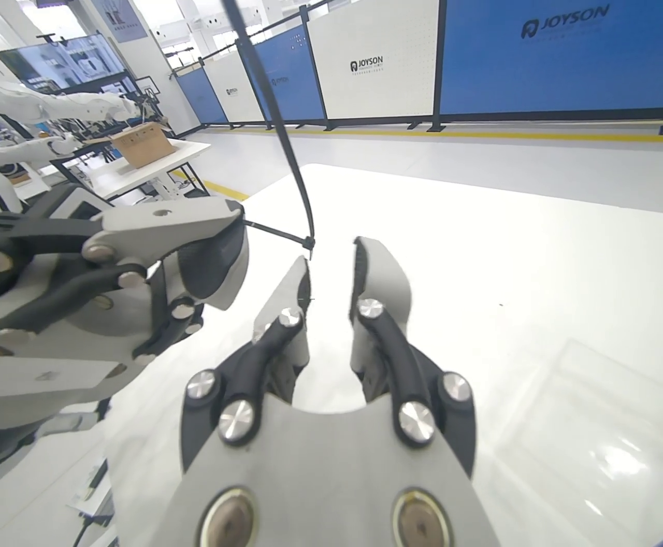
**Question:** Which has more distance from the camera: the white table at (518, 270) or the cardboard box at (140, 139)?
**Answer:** The cardboard box

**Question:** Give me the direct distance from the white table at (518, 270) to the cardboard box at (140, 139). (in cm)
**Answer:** About 174.5 centimeters

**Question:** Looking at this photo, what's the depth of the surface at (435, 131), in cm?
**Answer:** About 207.9 centimeters

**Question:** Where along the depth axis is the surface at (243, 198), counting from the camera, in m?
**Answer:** About 2.077 meters

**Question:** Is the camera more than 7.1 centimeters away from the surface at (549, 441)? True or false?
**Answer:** True

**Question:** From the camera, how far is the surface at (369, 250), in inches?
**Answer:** About 4.3 inches

